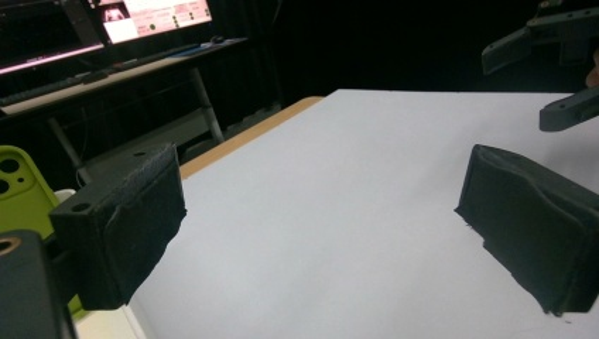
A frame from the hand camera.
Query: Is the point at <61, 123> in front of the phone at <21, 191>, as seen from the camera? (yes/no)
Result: no
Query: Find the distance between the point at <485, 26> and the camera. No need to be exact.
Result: 95 centimeters
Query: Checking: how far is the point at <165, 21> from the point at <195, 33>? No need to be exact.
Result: 45 centimeters
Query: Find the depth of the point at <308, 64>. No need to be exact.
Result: 157 centimeters
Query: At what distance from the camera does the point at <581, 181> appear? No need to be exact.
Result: 29 centimeters
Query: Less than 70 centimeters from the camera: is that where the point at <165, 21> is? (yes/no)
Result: no
